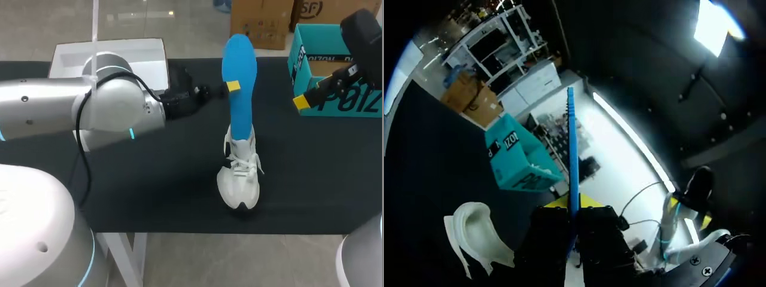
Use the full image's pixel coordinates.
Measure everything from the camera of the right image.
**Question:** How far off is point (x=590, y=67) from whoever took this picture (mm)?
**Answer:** approximately 3497 mm

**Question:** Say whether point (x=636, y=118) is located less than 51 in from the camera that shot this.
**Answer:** no

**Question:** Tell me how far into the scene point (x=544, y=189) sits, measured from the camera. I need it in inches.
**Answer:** approximately 27.3 in

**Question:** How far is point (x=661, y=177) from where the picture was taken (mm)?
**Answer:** approximately 2550 mm

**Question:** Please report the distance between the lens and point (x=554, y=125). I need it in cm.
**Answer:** approximately 350.9 cm

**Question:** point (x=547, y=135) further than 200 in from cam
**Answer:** no

